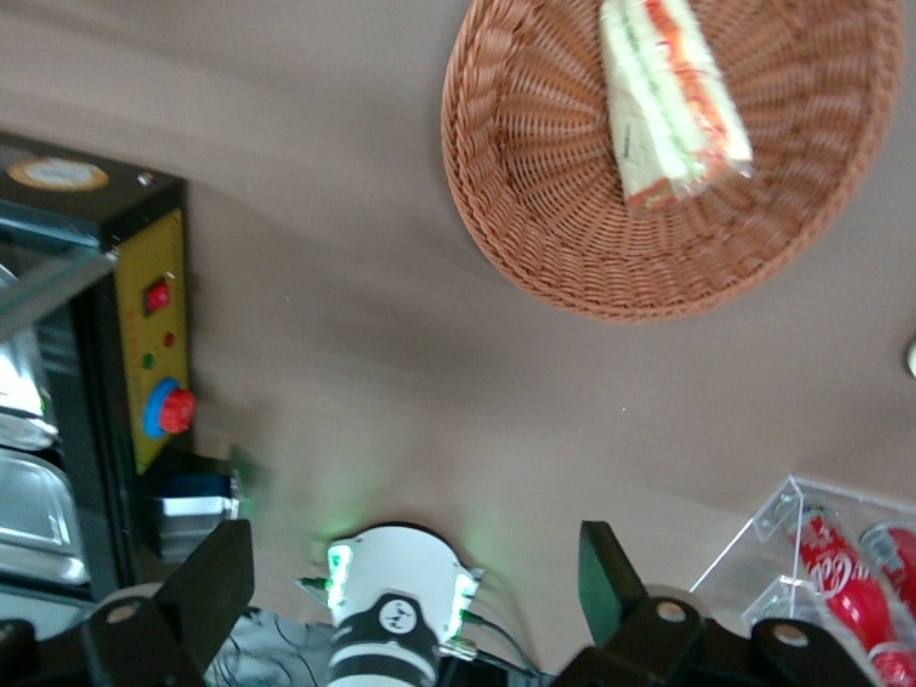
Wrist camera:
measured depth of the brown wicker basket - 43 cm
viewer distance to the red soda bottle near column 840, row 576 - 52 cm
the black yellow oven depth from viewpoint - 44 cm
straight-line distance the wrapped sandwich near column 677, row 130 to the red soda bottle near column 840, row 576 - 46 cm
